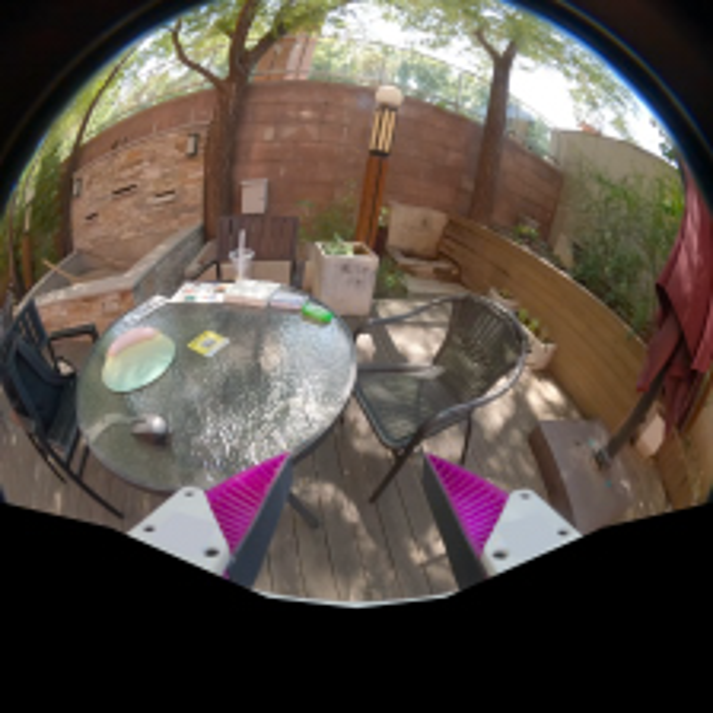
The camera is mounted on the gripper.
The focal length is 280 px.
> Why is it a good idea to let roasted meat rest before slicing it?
Resting helps the meat hold on to its juices, so it stays moist when you cut it.
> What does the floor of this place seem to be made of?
It seems to be made of wooden planks.
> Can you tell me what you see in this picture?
A sunny outdoor patio with a round table holding a few small items, several chairs around it, trees and walls behind, and two gripper fingers with magenta inner faces in the foreground.
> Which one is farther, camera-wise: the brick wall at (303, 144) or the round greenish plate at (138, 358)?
brick wall
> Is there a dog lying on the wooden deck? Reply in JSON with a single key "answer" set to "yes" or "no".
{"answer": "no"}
